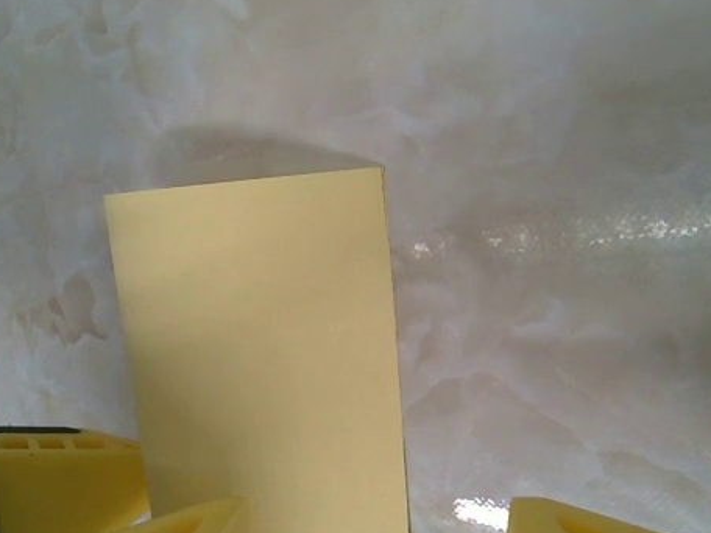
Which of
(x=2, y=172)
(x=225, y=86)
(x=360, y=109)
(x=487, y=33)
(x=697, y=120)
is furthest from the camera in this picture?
(x=2, y=172)

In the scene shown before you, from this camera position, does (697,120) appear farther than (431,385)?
No

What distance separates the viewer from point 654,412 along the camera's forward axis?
0.370 ft

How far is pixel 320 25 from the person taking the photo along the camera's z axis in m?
0.152

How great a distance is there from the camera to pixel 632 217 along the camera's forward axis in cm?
11.2

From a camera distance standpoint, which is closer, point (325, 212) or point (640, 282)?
point (640, 282)

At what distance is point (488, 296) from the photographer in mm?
132

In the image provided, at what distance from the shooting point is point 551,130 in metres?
0.120

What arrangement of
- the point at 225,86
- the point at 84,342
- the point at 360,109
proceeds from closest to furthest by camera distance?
the point at 360,109, the point at 225,86, the point at 84,342

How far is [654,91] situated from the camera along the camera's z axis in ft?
0.352

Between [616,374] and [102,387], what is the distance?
7.83 inches

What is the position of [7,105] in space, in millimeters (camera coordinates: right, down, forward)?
(-145, -67, 261)

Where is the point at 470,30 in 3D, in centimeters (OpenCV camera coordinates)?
(2.4, -4.9, 12.8)

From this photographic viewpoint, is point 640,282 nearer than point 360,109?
Yes

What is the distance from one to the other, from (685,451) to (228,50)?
0.489 feet

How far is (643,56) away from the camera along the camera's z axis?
0.108 metres

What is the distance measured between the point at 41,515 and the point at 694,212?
0.190 metres

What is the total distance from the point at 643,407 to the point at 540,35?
0.244ft

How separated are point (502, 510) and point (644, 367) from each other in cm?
4.8

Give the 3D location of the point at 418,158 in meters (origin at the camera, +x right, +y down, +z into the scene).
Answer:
(0.014, -0.024, 0.139)

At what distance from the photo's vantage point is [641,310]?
11.2 centimetres

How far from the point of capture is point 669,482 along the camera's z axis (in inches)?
4.41

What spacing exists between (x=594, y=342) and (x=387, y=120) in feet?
0.221
